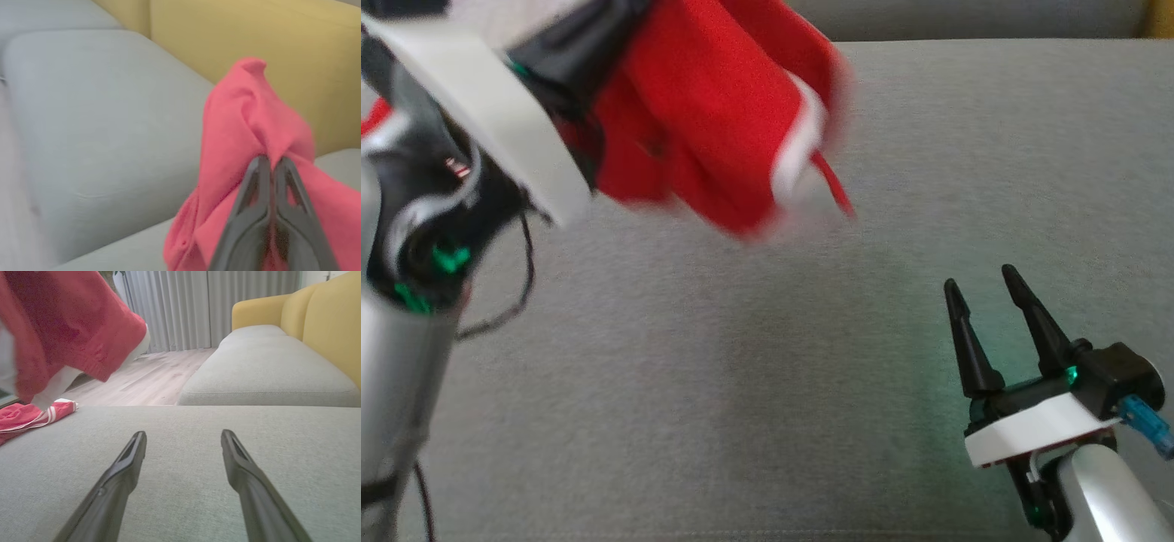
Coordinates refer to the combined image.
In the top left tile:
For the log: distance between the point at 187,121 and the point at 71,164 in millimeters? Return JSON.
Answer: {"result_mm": 284}
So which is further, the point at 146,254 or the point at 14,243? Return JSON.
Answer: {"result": "point at 14,243"}
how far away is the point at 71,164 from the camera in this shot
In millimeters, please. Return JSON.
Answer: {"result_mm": 729}
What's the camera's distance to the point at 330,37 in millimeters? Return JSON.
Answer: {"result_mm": 718}
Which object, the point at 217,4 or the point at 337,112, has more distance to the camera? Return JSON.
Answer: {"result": "point at 217,4"}
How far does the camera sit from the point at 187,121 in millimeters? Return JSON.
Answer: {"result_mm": 850}
